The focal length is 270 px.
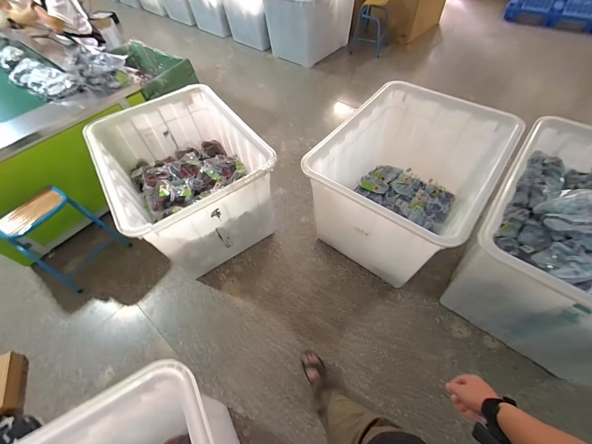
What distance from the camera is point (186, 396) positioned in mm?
724

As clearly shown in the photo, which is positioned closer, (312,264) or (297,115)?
(312,264)

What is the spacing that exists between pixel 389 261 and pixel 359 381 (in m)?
0.624

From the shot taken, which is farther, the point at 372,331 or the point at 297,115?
the point at 297,115

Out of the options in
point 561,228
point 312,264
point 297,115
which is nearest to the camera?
point 561,228

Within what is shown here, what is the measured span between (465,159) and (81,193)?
2.509 m

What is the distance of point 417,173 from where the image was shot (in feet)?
5.836

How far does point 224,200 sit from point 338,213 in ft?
1.915

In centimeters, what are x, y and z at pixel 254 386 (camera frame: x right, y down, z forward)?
(-20.9, 82.0, 132.9)

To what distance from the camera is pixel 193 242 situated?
4.411 ft

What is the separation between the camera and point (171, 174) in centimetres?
164.7

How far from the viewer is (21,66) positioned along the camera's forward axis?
1.780 metres

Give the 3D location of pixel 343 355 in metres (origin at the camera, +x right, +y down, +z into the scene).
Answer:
(0.250, 0.699, 1.394)

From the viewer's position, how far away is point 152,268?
67.63 inches

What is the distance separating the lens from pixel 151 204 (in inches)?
60.24

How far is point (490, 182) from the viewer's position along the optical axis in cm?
107.3

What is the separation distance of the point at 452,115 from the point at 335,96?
1.407 meters

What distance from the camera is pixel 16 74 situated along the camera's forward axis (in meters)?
1.769

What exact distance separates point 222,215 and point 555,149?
1578 mm

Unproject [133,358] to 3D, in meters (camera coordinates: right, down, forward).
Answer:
(-0.867, 0.728, 1.417)

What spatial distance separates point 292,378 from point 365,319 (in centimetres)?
49.9

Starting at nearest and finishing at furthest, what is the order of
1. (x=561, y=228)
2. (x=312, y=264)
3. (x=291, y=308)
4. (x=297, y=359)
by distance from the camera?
(x=561, y=228), (x=297, y=359), (x=291, y=308), (x=312, y=264)

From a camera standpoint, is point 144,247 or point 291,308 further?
point 144,247
